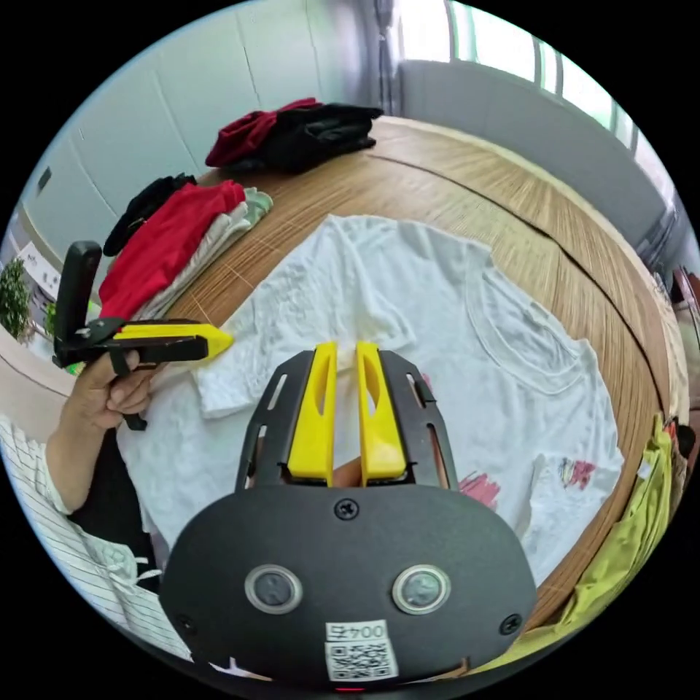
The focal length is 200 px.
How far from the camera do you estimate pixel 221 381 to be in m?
0.179

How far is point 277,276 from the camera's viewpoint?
20.6 centimetres

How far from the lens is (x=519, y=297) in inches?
7.63

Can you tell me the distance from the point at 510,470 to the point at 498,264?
257 millimetres

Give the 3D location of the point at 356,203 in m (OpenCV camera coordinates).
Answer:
(0.009, -0.252, 0.279)

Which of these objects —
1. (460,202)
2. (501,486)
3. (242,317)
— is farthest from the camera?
(460,202)

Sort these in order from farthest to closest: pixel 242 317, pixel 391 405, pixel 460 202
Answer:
pixel 460 202, pixel 242 317, pixel 391 405

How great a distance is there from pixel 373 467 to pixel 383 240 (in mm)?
258

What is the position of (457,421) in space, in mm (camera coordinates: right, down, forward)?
(96, 58, 163)

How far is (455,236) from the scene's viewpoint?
21.9 cm

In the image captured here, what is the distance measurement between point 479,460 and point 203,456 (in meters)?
0.273

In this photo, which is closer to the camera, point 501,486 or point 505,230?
point 501,486

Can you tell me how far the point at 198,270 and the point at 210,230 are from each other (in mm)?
63

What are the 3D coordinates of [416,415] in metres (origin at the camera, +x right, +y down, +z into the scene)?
(0.026, 0.023, 0.076)

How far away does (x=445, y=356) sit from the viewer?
0.186 meters

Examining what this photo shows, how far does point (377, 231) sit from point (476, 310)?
16.1cm

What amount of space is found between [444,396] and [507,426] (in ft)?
0.238

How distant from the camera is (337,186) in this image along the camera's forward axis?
1.014 feet

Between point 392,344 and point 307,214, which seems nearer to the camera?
point 392,344

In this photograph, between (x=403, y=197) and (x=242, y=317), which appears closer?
(x=242, y=317)

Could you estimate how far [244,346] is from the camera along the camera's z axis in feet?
0.639

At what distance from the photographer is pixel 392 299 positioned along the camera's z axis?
0.210 m

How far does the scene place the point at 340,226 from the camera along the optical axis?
23.3 centimetres
